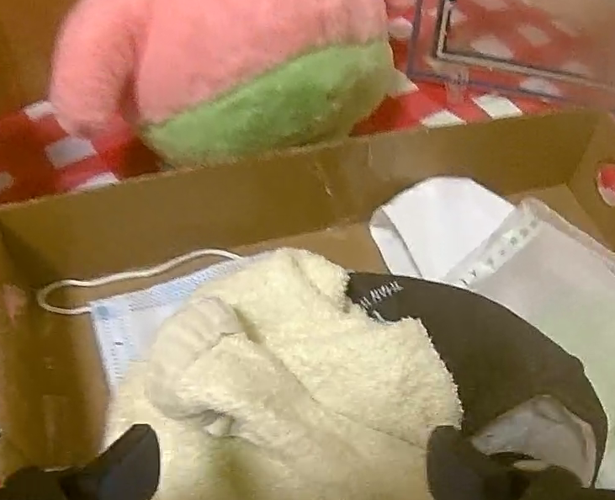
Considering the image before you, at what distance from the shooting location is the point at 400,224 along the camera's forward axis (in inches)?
12.08

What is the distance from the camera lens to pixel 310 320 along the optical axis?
8.74 inches

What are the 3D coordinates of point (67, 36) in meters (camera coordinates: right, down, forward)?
(-0.114, -0.104, 0.274)

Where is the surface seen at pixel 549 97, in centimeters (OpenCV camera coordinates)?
(17.9, -11.4, 43.1)

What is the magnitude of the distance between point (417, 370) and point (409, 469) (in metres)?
0.035

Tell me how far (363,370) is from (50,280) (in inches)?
6.73

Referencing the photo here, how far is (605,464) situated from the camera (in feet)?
0.730

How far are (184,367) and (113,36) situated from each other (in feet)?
0.563

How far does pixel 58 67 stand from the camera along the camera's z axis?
0.905 ft

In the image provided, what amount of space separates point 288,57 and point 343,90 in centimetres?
3.8

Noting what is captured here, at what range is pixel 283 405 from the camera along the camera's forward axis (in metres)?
0.189

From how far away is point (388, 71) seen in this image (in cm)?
35.3

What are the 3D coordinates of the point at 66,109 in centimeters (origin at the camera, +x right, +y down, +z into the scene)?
(-11.5, -6.9, 28.0)

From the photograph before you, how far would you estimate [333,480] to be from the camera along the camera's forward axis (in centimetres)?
18.5

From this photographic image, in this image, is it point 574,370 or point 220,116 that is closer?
point 574,370

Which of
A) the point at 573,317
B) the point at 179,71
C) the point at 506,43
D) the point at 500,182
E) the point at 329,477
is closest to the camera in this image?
the point at 329,477

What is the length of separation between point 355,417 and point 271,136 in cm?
16.0

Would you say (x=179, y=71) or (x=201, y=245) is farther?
(x=201, y=245)

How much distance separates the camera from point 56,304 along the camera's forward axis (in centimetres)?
29.1

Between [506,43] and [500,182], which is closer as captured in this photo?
[500,182]

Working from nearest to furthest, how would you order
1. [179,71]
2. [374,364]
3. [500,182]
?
[374,364] → [179,71] → [500,182]

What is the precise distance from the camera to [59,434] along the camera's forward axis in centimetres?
24.4

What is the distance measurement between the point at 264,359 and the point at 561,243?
0.518 feet
